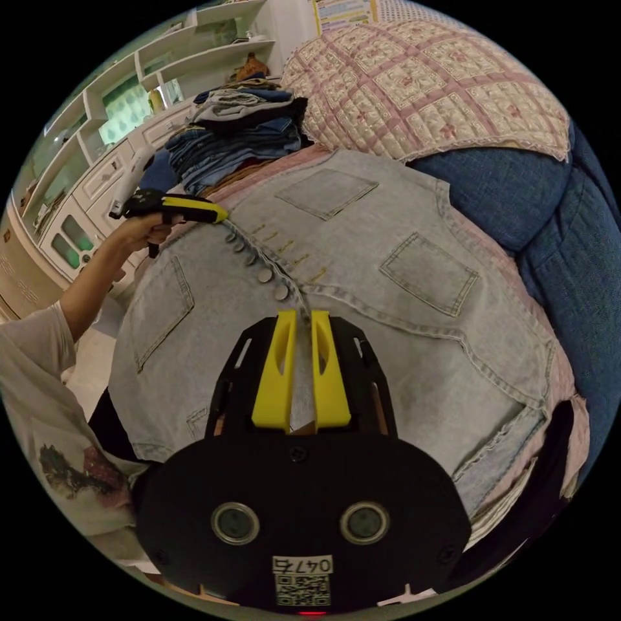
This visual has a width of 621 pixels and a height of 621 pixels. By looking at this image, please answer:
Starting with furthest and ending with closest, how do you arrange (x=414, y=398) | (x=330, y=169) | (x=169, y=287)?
1. (x=330, y=169)
2. (x=169, y=287)
3. (x=414, y=398)

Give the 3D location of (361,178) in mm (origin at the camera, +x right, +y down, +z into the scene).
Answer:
(134, -374, 408)

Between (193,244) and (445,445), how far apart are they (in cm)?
61.0

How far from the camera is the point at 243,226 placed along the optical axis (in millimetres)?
368

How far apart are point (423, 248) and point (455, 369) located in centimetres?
21.4

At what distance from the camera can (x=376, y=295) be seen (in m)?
0.257

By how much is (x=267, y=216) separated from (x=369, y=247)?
0.790 ft

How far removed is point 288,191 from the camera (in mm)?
417

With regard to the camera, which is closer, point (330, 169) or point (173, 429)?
point (173, 429)

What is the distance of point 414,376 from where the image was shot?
205 millimetres

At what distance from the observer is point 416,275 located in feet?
0.871

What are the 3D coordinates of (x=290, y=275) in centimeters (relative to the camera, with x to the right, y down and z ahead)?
(-3.6, -6.4, 28.5)

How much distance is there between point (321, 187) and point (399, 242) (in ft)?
0.870

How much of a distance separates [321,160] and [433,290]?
0.590 meters

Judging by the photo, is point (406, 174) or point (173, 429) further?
point (406, 174)

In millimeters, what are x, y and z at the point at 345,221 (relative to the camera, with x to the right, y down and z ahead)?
(65, -184, 328)

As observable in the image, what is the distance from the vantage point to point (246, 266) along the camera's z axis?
0.310 m

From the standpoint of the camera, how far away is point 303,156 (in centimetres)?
52.7

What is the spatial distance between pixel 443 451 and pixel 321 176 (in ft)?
2.139

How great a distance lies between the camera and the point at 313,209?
36.2 centimetres

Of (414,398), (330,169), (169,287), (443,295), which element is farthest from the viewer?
(330,169)

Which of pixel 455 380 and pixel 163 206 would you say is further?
pixel 163 206

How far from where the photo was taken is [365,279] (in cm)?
26.9
